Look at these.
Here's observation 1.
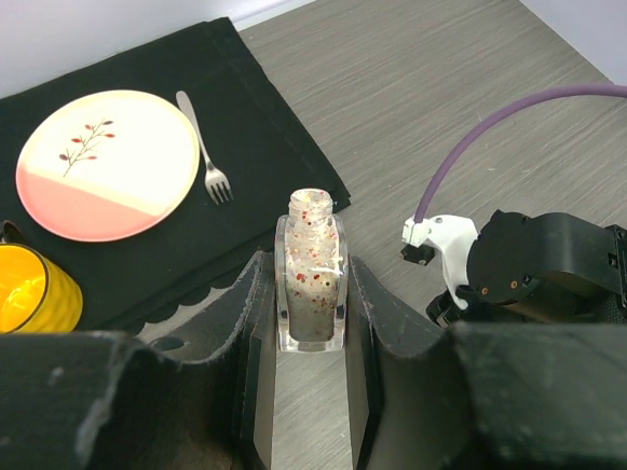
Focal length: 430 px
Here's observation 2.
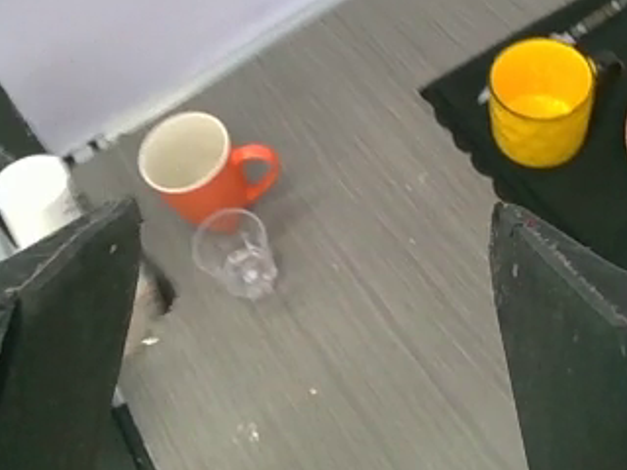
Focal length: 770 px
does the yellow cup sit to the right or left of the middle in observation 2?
right
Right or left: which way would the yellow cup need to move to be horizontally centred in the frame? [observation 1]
right
